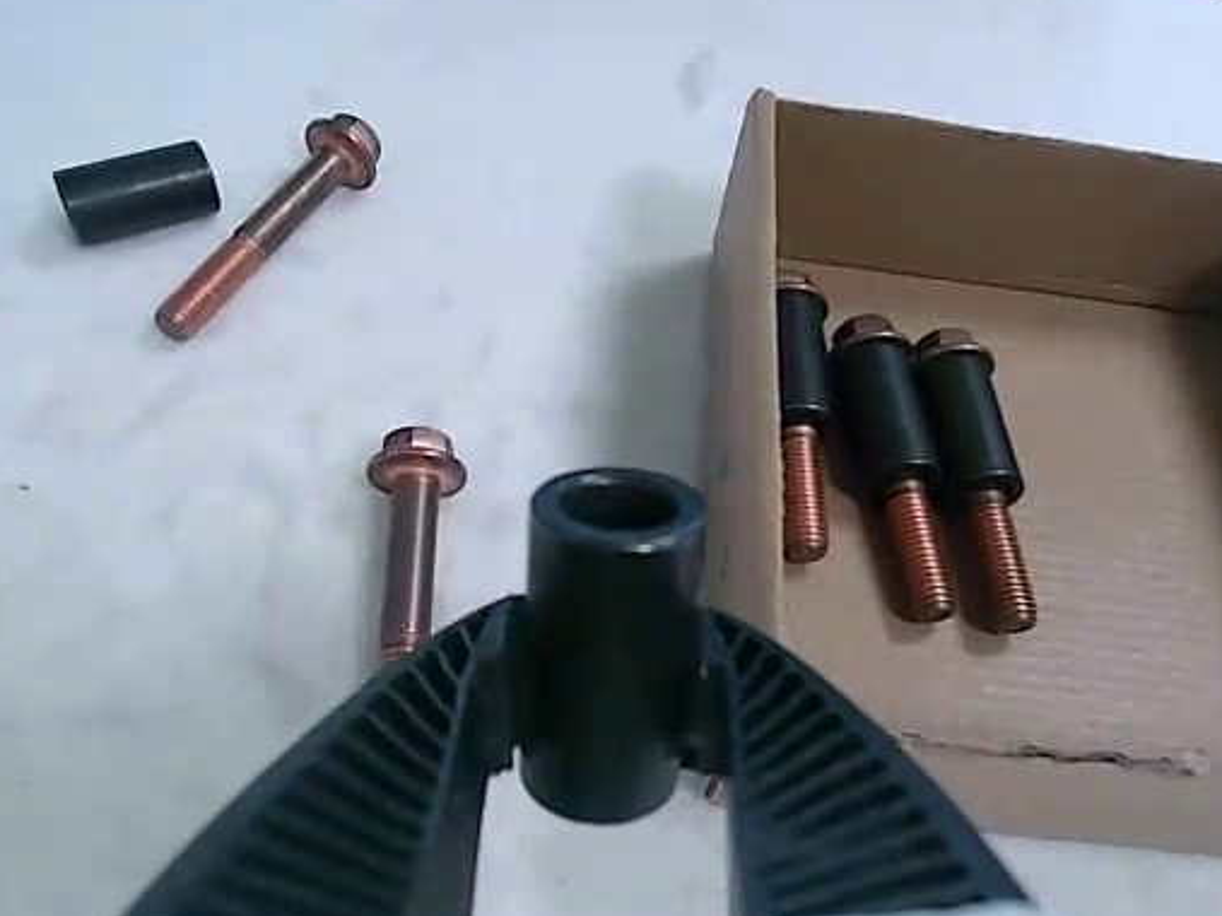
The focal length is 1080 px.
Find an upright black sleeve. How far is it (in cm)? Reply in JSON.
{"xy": [613, 625], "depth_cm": 11.9}
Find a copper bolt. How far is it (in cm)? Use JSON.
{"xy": [410, 543], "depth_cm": 24.2}
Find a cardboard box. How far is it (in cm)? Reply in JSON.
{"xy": [1211, 553], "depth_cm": 28.7}
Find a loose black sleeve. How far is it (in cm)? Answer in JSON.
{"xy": [138, 189], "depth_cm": 28.5}
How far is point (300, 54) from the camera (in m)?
0.35
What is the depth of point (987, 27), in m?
0.41
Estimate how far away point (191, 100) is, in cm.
33.0
